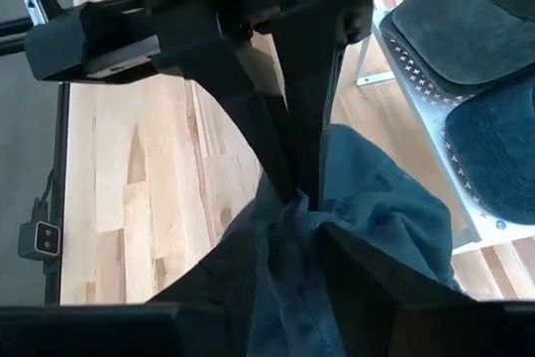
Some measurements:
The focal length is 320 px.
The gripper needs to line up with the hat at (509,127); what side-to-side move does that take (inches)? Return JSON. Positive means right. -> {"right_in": 8.9}
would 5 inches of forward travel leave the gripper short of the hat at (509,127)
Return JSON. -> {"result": true}
